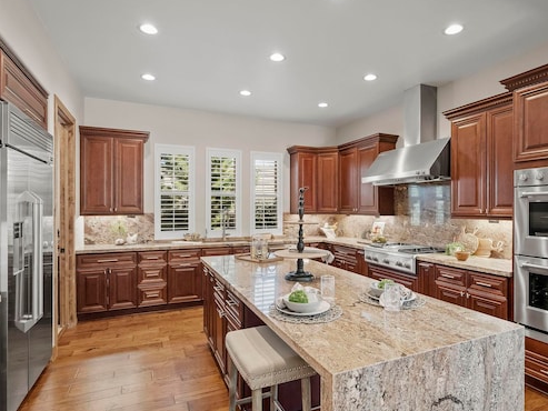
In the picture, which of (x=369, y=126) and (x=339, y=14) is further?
(x=369, y=126)

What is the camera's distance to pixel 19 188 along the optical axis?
240cm

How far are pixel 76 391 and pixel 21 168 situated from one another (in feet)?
5.58

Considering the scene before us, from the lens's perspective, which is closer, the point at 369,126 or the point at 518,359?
the point at 518,359

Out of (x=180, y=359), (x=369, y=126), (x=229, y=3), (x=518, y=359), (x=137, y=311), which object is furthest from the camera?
(x=369, y=126)

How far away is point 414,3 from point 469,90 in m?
1.80

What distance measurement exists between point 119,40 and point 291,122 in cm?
346

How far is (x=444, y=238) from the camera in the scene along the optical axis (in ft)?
13.9

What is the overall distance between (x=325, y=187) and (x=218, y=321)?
137 inches

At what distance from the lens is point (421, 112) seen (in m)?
4.19

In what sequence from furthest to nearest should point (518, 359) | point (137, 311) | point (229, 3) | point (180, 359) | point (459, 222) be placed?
point (137, 311), point (459, 222), point (180, 359), point (229, 3), point (518, 359)

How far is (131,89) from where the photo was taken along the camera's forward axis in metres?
4.62

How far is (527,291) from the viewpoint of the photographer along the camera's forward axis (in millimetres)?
2559

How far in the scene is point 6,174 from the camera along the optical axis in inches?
87.5

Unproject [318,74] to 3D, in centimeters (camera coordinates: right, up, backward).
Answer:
(52, 149, -396)

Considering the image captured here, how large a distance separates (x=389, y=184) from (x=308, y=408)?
3782 millimetres

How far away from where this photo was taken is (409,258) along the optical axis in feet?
12.4

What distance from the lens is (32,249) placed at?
8.65 feet

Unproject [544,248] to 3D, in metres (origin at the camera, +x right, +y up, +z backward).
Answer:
(2.00, -0.32, -2.44)

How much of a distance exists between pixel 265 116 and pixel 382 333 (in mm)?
4886

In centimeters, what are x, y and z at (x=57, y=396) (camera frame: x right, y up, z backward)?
(-159, -141, -273)

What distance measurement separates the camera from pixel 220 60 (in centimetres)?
361

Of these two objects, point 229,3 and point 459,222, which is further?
point 459,222
